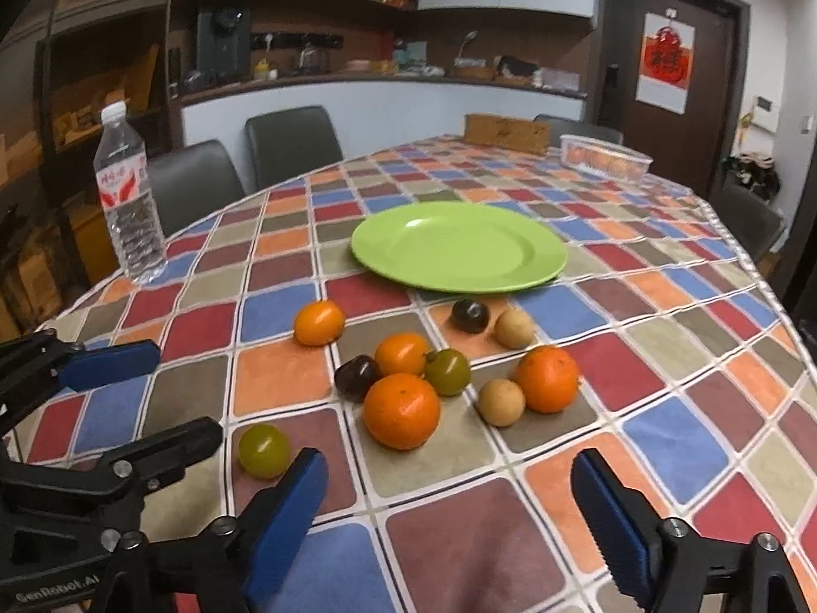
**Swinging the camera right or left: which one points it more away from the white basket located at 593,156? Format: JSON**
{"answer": "left"}

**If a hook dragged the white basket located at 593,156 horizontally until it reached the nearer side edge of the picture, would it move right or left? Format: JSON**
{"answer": "right"}

